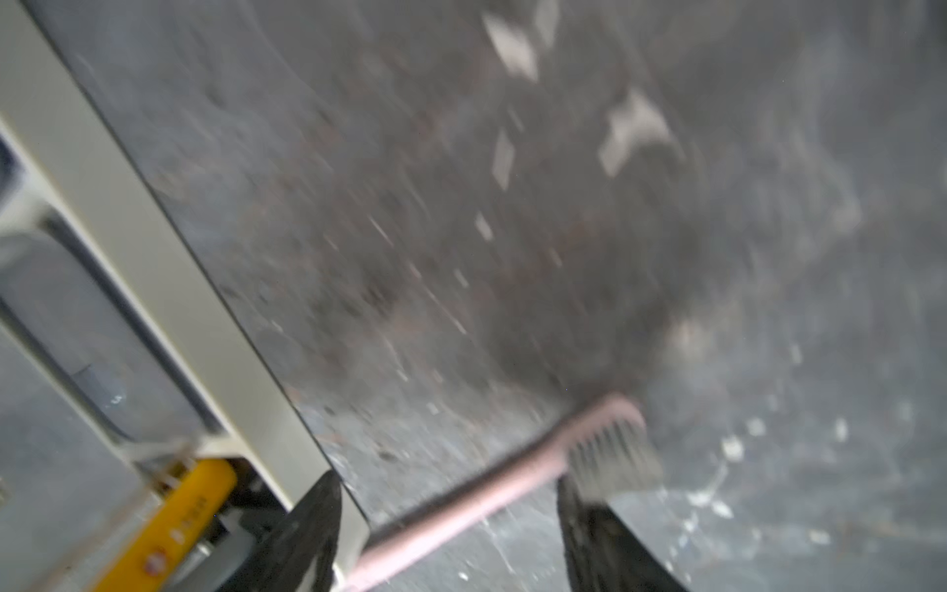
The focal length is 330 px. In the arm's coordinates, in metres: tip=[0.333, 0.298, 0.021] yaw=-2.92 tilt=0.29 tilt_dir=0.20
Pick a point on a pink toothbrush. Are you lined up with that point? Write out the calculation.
Pink toothbrush: at (492, 492)
Spot straight below the gripper: (467, 455)
Gap right in the image ≈ 0.009 m
Gap up in the image ≈ -0.014 m
Image right, in the arm's axes = (cos(yaw), sin(yaw)) = (cos(-2.92), sin(-2.92)) = (-0.976, -0.220)
Image up, in the arm's axes = (-sin(yaw), cos(yaw)) = (0.220, -0.976)
Move = gap right * image right + gap up * image up = 0.009 * (-0.976, -0.220) + (-0.014) * (0.220, -0.976) = (-0.012, 0.012) m
Target = tip + move = (0.333, 0.298) + (-0.012, 0.012) = (0.321, 0.310) m
Length of the move = sqrt((-0.012)^2 + 0.012^2) = 0.017 m
Lined up (within 0.02 m)? 0.017 < 0.02, so yes
